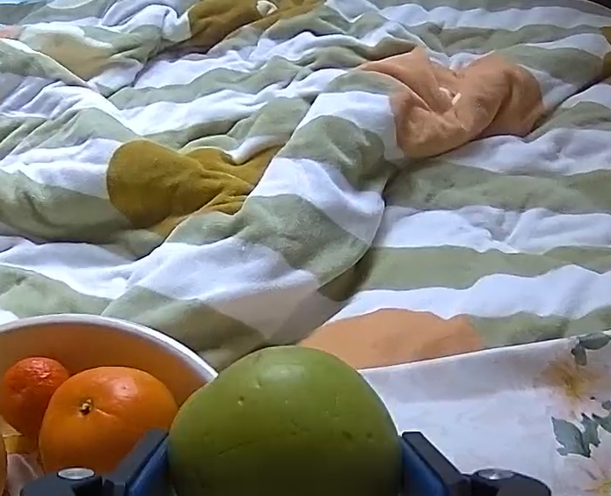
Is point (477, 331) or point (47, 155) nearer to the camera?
point (477, 331)

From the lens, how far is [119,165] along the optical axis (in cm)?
65.9

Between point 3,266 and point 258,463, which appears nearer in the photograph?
point 258,463

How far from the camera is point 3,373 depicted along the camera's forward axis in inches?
11.02

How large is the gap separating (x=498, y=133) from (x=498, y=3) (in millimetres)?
407

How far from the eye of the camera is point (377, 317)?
519mm

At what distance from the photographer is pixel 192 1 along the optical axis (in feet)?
3.397

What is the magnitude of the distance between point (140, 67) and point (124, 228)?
38.0 centimetres

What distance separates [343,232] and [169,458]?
0.479m

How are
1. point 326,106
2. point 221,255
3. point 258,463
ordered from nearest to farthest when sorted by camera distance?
1. point 258,463
2. point 221,255
3. point 326,106

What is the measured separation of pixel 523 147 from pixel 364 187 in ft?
0.698

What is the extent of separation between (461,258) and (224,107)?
377 millimetres

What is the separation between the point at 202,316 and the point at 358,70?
407 millimetres

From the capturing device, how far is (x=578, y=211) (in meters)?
0.643

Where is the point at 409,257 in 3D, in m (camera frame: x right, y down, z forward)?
(0.098, 0.008, 0.619)

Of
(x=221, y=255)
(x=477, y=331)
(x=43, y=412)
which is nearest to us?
(x=43, y=412)

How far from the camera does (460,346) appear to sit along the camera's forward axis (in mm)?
472

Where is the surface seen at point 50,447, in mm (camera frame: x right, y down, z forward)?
(-97, 75, 228)

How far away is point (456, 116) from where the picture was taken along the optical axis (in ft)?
2.432

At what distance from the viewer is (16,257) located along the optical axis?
0.641 metres

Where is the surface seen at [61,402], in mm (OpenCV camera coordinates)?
(-94, 59, 237)

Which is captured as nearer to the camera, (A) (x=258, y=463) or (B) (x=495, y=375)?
(A) (x=258, y=463)

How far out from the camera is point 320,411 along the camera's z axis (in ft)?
0.380
